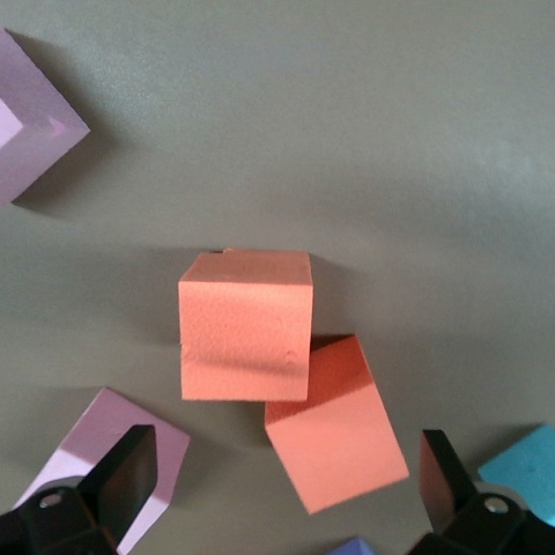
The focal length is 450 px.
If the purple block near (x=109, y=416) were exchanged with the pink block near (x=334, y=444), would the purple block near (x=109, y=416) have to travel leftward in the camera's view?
no

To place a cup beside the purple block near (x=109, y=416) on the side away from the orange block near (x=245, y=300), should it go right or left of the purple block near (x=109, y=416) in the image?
left

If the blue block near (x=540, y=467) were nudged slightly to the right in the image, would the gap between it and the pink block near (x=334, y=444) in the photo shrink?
no

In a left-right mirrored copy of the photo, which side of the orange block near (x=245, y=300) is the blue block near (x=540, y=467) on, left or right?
left

